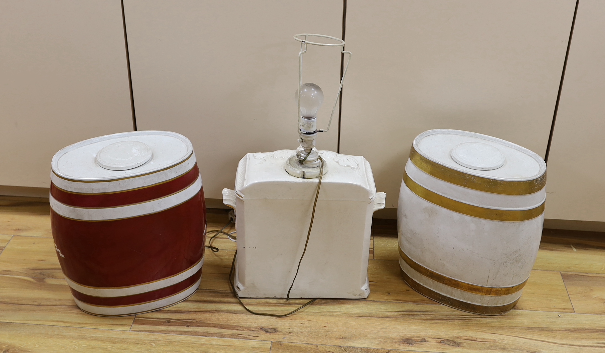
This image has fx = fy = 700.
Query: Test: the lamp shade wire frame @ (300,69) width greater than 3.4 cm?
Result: yes
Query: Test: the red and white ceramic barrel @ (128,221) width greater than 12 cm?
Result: yes
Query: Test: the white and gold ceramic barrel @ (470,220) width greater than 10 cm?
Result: yes
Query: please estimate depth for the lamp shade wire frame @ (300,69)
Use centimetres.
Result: 121.5
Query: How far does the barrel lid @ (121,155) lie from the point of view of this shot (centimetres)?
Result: 121.7
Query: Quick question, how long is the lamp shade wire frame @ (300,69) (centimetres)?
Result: 17.0
